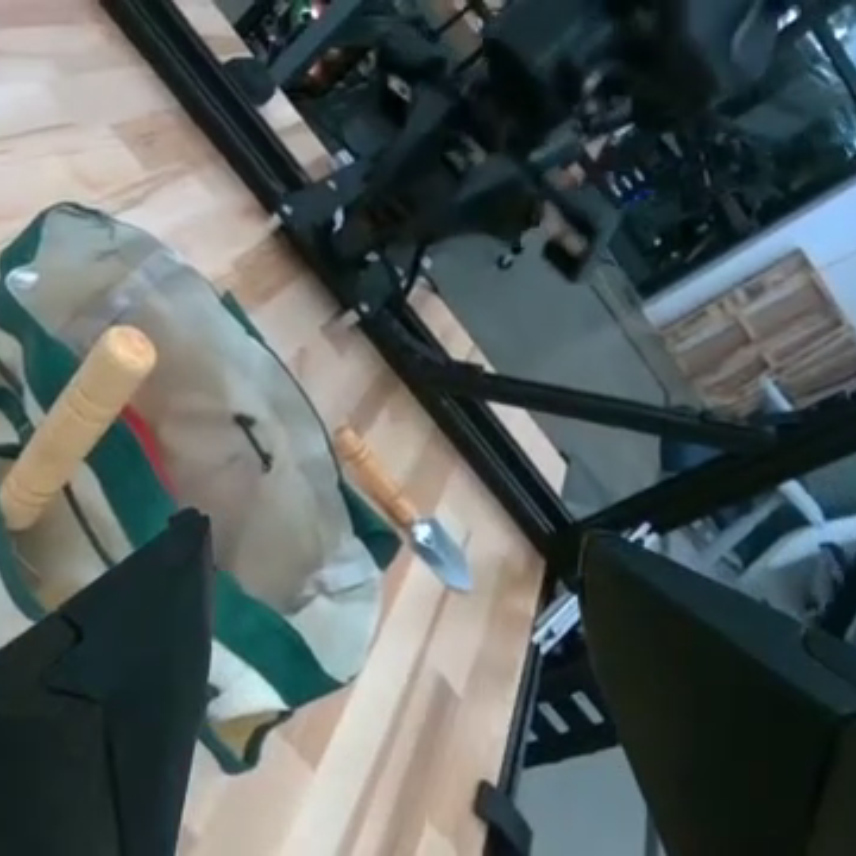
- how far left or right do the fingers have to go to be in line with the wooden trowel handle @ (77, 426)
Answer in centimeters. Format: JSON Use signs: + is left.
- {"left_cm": 9.5}
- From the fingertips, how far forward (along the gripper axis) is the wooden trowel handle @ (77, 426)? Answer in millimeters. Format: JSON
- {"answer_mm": 124}
